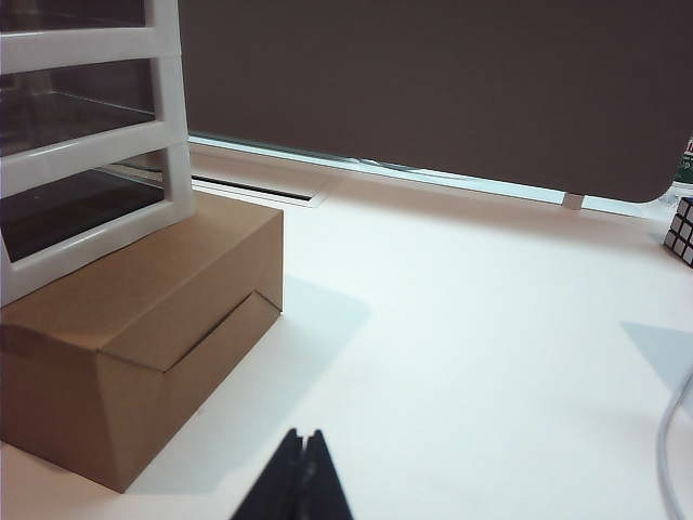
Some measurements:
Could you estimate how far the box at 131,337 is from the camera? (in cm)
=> Approx. 22.7 cm
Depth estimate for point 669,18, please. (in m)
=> Approx. 0.502 m
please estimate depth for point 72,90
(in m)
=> Approx. 0.241 m
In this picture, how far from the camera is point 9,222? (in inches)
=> Approx. 9.1 in
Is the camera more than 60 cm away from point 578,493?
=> No
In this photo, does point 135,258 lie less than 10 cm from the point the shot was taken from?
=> No
